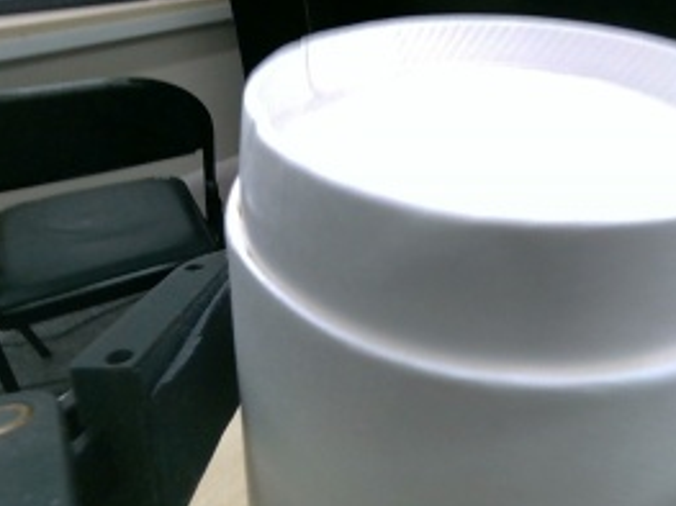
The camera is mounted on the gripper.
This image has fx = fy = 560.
Length of the straight line joining the spot at pixel (x=98, y=50) and the spot at pixel (x=219, y=489) (millimeters)? A rough figure will do. -> About 1337 mm, straight-line.
Which one's nearer, the spot at pixel (x=194, y=122) or the spot at pixel (x=37, y=14)? -> Closer: the spot at pixel (x=194, y=122)
Is it the spot at pixel (x=114, y=389) or the spot at pixel (x=80, y=265) that's closer to the camera? -> The spot at pixel (x=114, y=389), I think.
Please give distance of the spot at pixel (x=37, y=14) from the spot at pixel (x=194, y=122). In millimeters, please. A rough figure will do. -> Somewhere around 721 mm.
how far is it the spot at pixel (x=80, y=265) to the spot at pixel (x=114, y=389)
In millimeters, please. A rough figure will do. -> 1096 mm or so.
Report the depth value at the spot at pixel (x=219, y=489). In millimeters, please. A rough figure will do. -> I'd estimate 409 mm.
